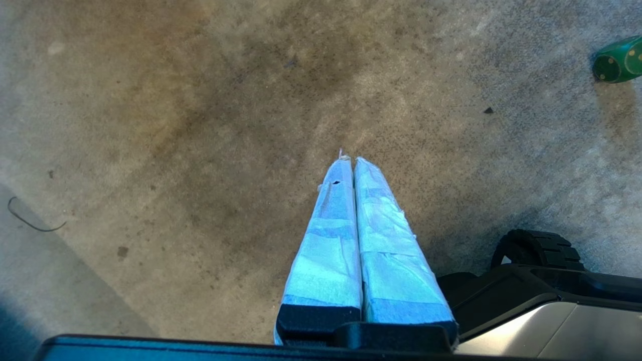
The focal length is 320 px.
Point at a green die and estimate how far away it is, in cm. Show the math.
Pixel: (616, 65)
Endpoints: (616, 41), (616, 82)
Span in the image = 82 − 41 = 41 px
True span ≈ 5.6 cm
Distance = focal length × true span ÷ span in the image = 320 × 5.6 ÷ 41 = 43.7 cm
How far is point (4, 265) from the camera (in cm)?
58.6
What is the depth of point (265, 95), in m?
0.51
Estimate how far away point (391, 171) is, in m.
0.53
